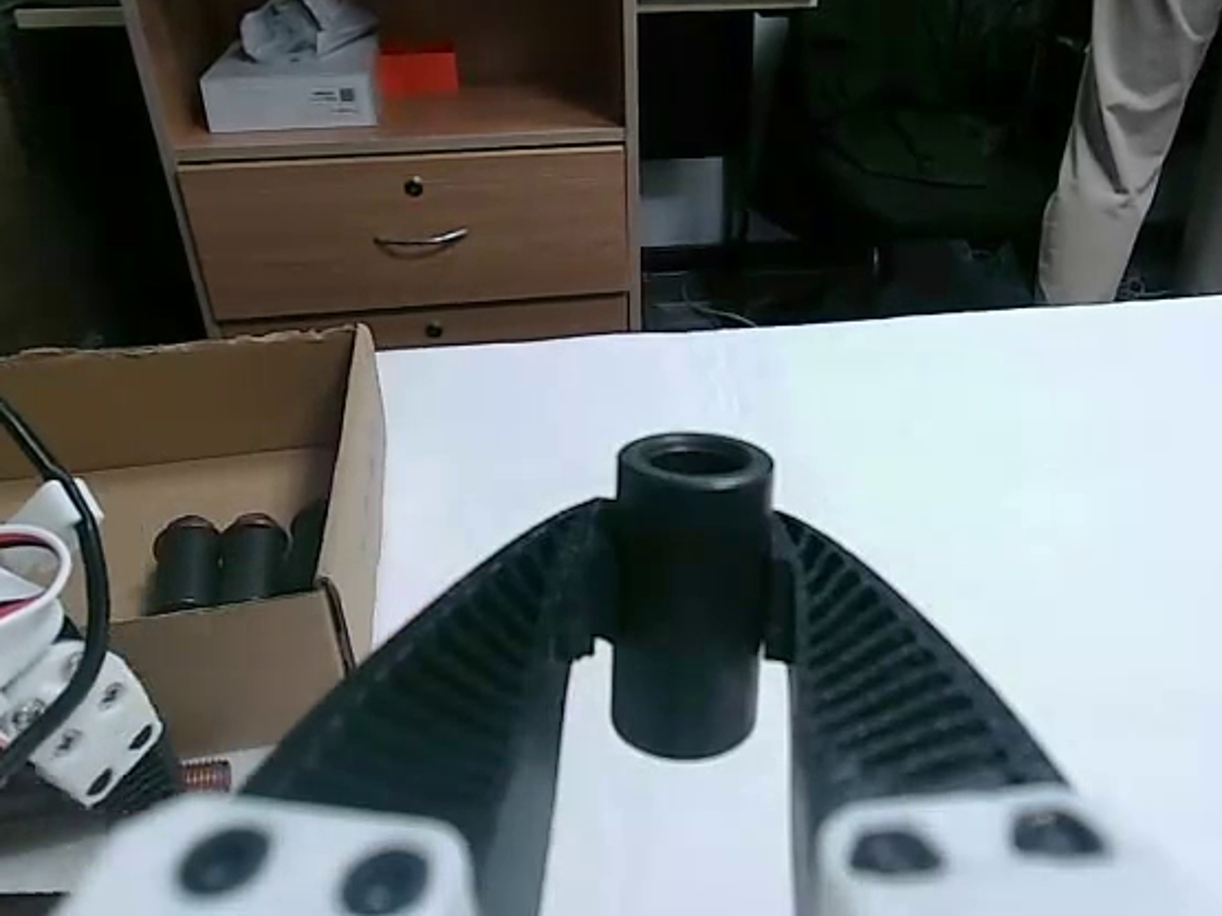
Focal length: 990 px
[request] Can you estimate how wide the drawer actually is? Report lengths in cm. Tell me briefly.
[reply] 15.2 centimeters, roughly.
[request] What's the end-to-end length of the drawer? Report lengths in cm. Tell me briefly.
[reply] Roughly 39.9 centimeters.
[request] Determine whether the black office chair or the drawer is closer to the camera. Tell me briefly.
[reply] The closer one is the drawer.
